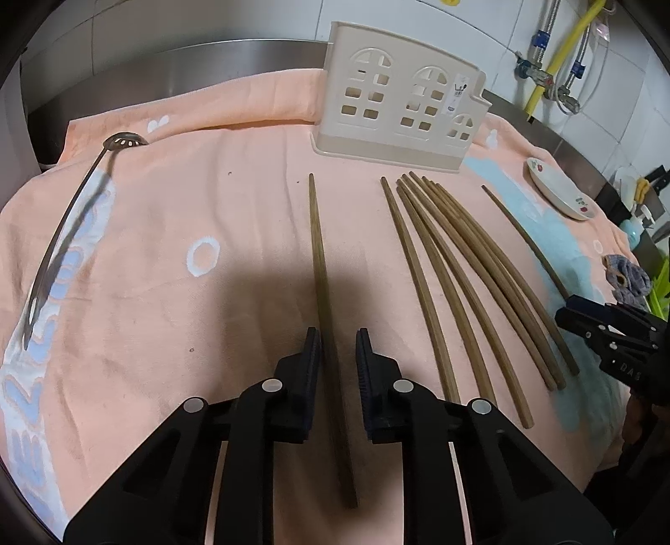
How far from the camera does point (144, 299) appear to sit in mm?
120

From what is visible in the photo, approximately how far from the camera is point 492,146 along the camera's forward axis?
1.291ft

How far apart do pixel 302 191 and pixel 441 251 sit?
0.397 feet

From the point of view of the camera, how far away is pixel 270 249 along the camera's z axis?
160 millimetres

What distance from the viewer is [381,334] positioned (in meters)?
0.139

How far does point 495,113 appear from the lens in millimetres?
348

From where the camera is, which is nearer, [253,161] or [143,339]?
[143,339]

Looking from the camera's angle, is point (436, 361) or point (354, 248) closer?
point (436, 361)

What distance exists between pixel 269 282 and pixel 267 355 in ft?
0.142

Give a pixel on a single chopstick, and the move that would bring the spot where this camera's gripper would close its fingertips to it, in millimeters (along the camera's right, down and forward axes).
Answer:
(322,285), offset (-8, -26, 20)

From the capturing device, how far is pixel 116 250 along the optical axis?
13.4 centimetres

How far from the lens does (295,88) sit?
0.829 feet

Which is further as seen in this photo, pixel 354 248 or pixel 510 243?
pixel 510 243

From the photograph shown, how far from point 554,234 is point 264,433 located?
407mm

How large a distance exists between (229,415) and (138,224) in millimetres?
165

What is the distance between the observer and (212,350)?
11.4 cm

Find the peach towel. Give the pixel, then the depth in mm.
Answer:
(167,210), 164 mm

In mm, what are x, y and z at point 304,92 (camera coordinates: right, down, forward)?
(-41, -217, 259)

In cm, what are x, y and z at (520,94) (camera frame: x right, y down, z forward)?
(37.6, -36.3, 33.2)

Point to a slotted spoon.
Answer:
(47, 259)
